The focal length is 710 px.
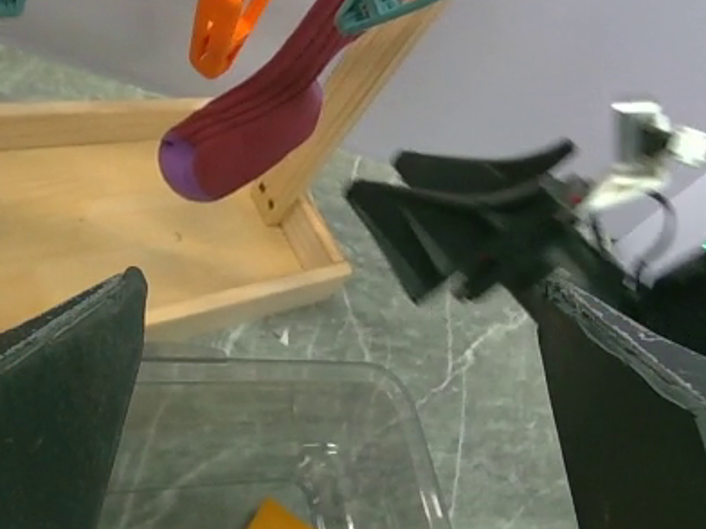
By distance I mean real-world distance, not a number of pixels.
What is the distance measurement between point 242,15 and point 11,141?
475 millimetres

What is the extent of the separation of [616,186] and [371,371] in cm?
29.6

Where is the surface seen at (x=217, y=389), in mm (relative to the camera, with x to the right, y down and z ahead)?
(-105, 96, 560)

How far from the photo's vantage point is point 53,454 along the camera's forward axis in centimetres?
10.9

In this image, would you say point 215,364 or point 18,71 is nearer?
point 215,364

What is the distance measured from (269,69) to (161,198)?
27.3 cm

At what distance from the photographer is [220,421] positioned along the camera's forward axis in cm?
61.2

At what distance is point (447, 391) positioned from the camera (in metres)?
0.77

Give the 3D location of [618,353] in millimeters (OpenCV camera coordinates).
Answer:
(38, 13, 102)

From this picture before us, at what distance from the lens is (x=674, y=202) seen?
3.559 ft

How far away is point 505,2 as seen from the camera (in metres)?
0.75

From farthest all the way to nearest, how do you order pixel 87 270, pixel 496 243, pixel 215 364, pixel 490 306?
pixel 490 306 > pixel 87 270 > pixel 215 364 > pixel 496 243

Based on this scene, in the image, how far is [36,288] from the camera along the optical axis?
586 millimetres

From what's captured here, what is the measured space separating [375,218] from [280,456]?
1.002ft

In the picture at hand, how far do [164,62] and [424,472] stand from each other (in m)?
0.51

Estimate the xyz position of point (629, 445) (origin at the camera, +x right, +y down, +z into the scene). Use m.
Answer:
(0.039, 0.025, 0.099)

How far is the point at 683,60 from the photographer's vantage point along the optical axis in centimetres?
84.7

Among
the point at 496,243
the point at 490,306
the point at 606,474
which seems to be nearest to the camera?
the point at 606,474

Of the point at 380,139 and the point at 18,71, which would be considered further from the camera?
the point at 380,139

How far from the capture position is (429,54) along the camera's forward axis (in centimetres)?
79.9

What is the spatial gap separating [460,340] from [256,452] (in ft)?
0.98

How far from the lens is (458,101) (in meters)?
0.87

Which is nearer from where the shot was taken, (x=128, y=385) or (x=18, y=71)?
(x=128, y=385)
